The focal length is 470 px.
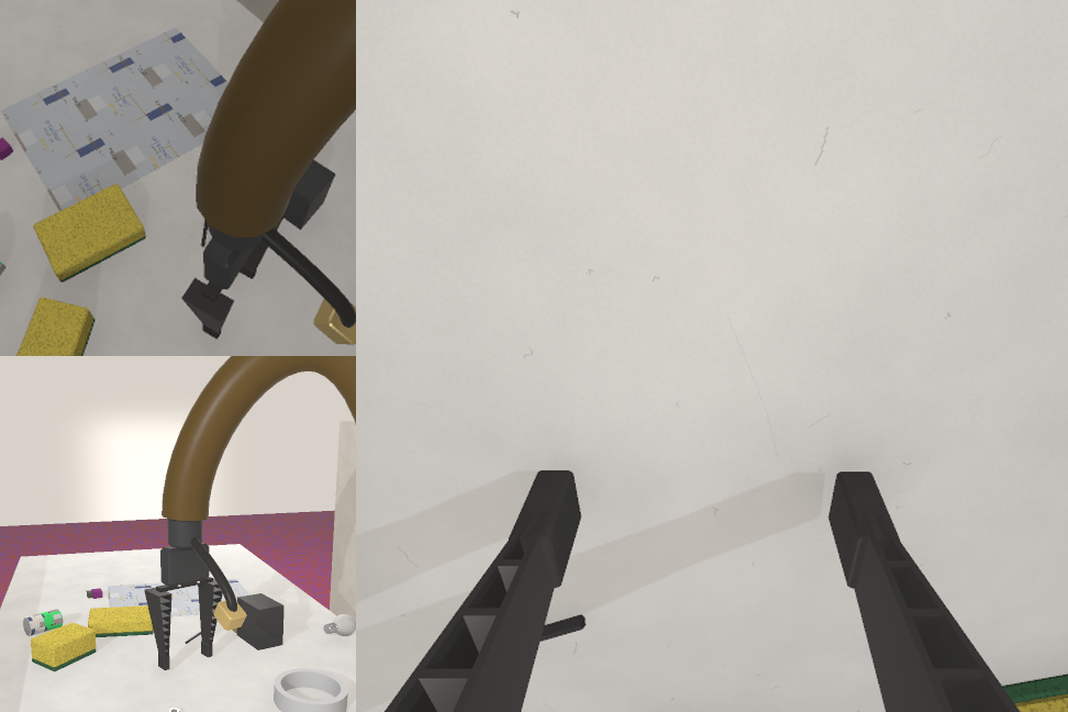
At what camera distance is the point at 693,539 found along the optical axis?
5.62 inches

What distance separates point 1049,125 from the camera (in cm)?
9.0

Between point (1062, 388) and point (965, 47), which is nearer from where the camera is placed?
point (965, 47)

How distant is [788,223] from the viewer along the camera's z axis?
3.85 inches

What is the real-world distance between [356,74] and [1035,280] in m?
0.142

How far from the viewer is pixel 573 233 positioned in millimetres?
98

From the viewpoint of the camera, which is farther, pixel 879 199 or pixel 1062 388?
pixel 1062 388

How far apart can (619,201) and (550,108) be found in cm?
2.0

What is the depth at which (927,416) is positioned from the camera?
123 millimetres

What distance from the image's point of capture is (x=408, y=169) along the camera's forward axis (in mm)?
91

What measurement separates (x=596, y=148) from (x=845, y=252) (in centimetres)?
5.5

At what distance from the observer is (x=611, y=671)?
176 millimetres

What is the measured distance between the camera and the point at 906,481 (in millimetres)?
133

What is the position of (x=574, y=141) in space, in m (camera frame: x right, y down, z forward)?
(-0.026, -0.041, 0.090)

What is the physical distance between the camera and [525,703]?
18.5 cm

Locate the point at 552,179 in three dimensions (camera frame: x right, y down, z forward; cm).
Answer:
(-3.2, -3.5, 9.3)

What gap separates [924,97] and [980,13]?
1.5 cm

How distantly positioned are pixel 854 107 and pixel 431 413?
4.70 inches

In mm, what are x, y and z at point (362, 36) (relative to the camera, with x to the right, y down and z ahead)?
(-60, -55, 81)

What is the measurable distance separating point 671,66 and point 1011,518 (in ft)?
0.498
